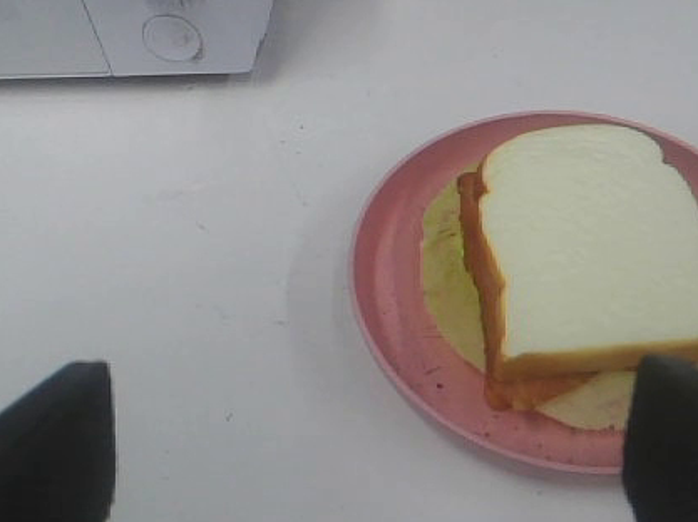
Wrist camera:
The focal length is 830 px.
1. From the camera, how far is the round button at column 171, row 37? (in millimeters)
510 millimeters.
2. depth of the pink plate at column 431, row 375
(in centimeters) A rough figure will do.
39 centimeters.
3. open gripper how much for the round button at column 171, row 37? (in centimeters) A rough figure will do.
3 centimeters.
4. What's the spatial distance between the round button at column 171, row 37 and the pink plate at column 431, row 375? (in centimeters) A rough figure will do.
26 centimeters.
